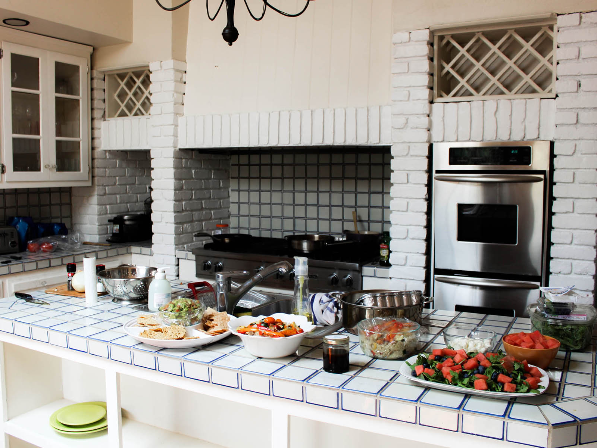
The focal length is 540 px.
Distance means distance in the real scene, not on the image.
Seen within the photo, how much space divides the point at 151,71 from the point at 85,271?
2.12 m

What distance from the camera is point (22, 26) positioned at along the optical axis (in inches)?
141

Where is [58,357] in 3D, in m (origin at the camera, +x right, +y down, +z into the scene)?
(-1.04, 0.58, 2.31)

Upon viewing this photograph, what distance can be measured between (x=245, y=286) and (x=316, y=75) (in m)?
1.78

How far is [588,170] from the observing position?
2.74 metres

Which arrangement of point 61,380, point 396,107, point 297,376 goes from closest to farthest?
point 297,376, point 61,380, point 396,107

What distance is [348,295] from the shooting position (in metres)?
2.12

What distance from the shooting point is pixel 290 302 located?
2295mm

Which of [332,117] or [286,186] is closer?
[332,117]

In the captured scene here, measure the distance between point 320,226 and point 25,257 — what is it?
2.11 metres

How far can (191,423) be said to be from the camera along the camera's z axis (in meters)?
2.09

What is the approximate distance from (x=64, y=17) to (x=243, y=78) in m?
1.26

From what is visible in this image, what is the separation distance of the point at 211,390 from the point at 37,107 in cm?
304

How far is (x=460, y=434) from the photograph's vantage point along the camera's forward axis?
1345 mm

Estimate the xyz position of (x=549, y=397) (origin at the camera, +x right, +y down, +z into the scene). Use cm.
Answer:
(65, 45, 142)

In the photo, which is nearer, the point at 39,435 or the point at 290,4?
the point at 39,435

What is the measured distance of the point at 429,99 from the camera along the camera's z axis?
3.06 meters

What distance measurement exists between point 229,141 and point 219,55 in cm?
62

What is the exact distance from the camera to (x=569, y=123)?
9.04 ft

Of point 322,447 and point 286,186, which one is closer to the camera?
point 322,447

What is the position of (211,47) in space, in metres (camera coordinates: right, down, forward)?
(-0.61, -1.24, 3.79)

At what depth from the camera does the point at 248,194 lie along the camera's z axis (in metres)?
4.37

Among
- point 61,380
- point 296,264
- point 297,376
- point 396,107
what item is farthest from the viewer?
point 396,107
